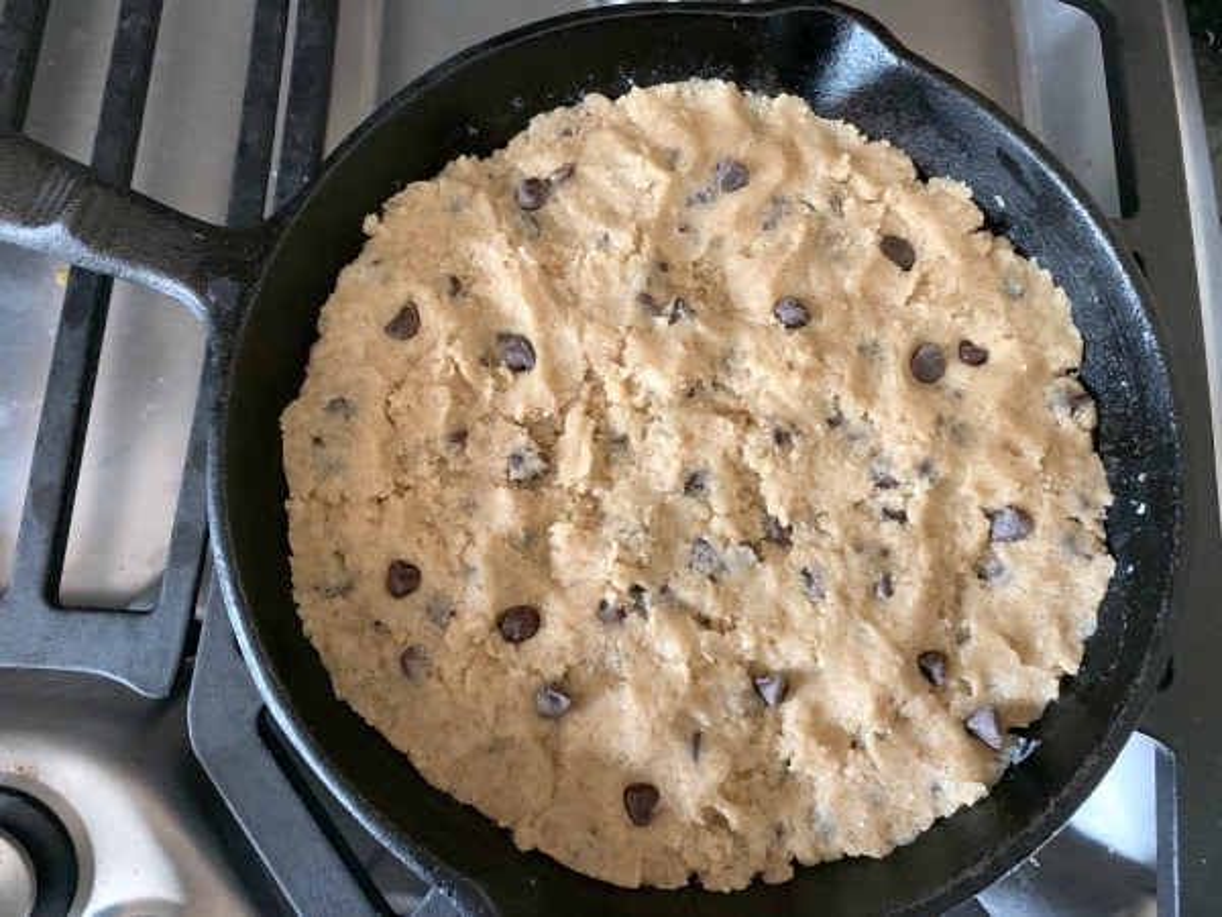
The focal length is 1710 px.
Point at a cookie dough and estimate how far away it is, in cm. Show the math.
Position in the image: (693, 486)
Edge pixels: (314, 357), (1090, 626)
Apparent size = √((1090 − 314)² + (626 − 357)²) = 821 px
True size ≈ 21.5 cm
Depth = focal length × true size ÷ apparent size = 1710 × 21.5 ÷ 821 = 44.8 cm
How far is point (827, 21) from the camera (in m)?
0.458
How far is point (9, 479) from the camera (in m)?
0.480
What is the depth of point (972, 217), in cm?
47.2
